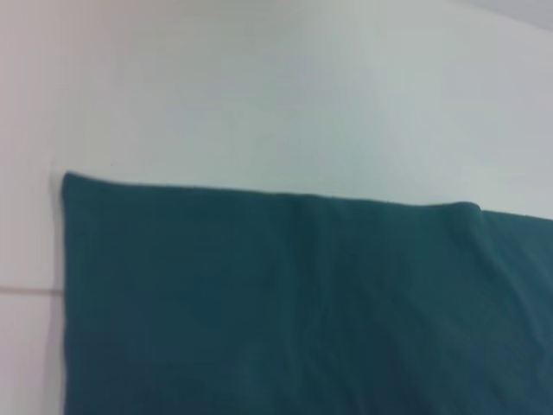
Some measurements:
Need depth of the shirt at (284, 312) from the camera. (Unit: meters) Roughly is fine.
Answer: Roughly 0.34 m from the viewpoint.
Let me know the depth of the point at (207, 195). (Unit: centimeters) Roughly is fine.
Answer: Roughly 39 cm from the viewpoint.
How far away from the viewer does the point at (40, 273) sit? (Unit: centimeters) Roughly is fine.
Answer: It's 31 cm away.
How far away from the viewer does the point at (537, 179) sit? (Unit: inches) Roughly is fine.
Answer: 23 in.
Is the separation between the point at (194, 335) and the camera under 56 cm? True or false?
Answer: True.
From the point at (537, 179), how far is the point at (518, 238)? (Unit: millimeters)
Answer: Roughly 127 mm in a straight line.
